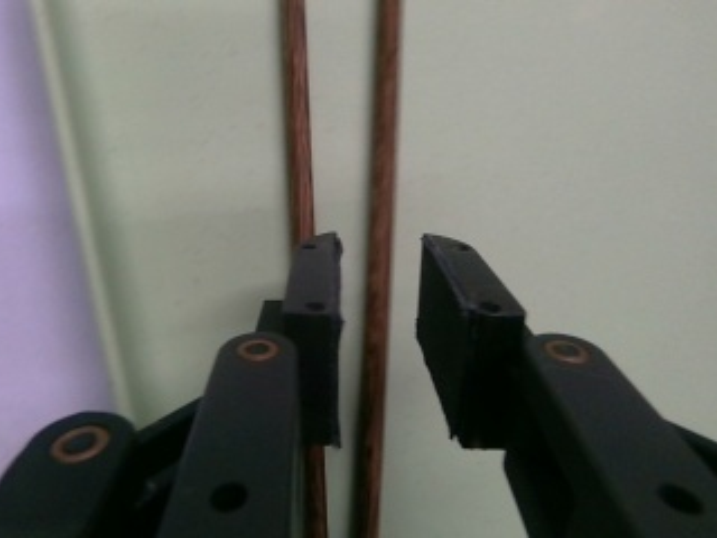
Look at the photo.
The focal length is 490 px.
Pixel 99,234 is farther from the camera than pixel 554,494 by 3 cm.
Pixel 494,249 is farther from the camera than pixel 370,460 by 3 cm.
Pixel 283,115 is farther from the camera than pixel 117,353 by 3 cm.
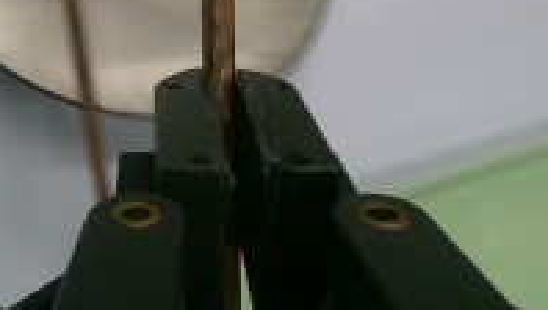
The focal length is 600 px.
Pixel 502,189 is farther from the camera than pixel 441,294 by 25 cm.
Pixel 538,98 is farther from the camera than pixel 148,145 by 12 cm.
